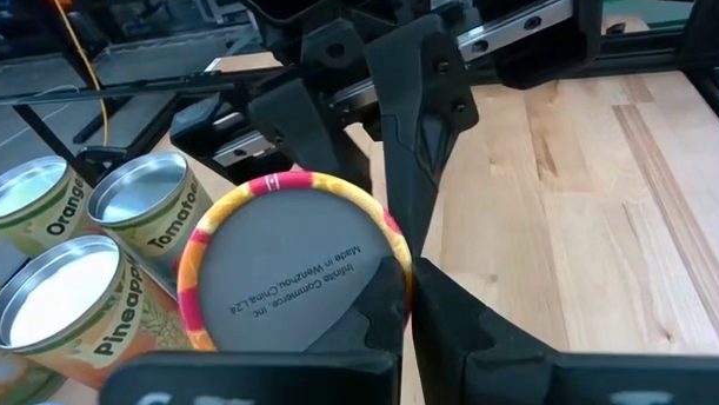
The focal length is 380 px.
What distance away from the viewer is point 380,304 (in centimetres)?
7.5

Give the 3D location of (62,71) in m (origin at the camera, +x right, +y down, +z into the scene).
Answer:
(-2.609, -1.154, 3.392)

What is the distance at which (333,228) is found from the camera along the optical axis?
0.113 m

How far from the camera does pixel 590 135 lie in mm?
411

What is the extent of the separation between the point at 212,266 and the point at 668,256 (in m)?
0.347

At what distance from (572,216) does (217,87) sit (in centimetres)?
55.7

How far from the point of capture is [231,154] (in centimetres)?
19.4

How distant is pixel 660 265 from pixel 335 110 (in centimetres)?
29.2

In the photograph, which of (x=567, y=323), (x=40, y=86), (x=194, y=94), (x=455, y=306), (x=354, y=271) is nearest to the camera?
(x=455, y=306)

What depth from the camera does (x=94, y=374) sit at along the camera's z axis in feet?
0.679

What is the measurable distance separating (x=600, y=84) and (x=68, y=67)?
427.8 cm

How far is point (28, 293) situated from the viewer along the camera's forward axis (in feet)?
0.675

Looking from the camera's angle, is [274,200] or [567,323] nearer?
[274,200]

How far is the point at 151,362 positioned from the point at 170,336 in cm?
23.2

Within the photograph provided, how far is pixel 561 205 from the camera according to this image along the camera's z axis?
1.159 ft

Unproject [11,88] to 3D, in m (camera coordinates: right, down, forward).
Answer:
(-2.988, -0.974, 3.323)

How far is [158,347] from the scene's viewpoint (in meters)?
0.227

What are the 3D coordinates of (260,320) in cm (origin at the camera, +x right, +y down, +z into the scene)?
(-2.9, 3.5, 11.3)

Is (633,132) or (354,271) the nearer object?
(354,271)

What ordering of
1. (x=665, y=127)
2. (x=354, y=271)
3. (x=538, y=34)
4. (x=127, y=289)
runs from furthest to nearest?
(x=665, y=127)
(x=127, y=289)
(x=538, y=34)
(x=354, y=271)

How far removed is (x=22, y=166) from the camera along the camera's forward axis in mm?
304

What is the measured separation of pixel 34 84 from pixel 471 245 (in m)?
4.272

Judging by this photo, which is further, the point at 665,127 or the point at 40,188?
the point at 665,127
